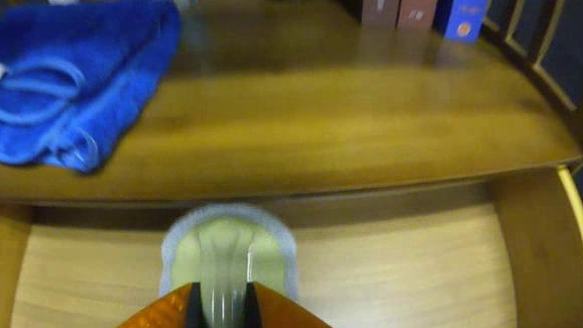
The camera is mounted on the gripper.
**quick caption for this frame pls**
A gripper with orange fingers is over an open wooden drawer, below a brown wooden surface with a blue towel on it.

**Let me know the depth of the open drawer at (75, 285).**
About 24.1cm from the camera.

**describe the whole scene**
A glossy brown wooden surface fills the upper part of the view, with a blue towel on the left and a few red and blue book-like items at the back right. Below it is an open, light wood drawer area with a rounded pale green item with a grey edge. The gripper's orange fingers show at the bottom, and the image is fairly blurry.

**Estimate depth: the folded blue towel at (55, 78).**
It's about 16.7cm away.

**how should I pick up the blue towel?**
Pinch a raised fold of the fabric and lift it straight up so the gripper doesn't scrape the wood.

